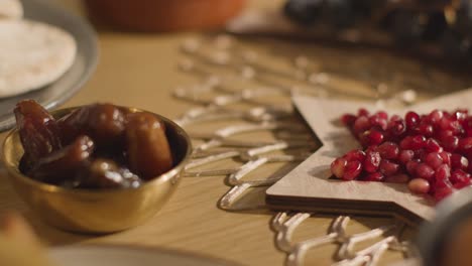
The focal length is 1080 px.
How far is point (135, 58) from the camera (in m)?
0.807
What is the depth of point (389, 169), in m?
0.587
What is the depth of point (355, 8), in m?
0.833
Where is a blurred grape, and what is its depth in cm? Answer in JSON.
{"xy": [407, 27], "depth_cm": 79.6}
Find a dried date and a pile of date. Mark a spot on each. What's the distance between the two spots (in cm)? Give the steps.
Dried date: at (147, 145), depth ≈ 53.4 cm
Pile of date: at (93, 146), depth ≈ 53.4 cm
Gap in the image plane ≈ 2.7 cm
Depth gap = 53.4 - 53.4 = 0.0 cm
Distance = √(gap in the image plane² + depth gap²) = √(2.7² + 0.0²) = 2.7 cm
